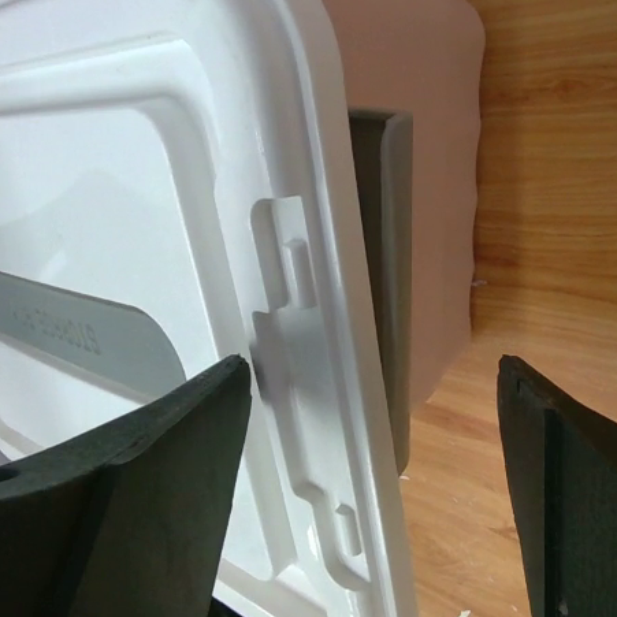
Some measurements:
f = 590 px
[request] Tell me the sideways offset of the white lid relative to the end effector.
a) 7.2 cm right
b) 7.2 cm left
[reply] b
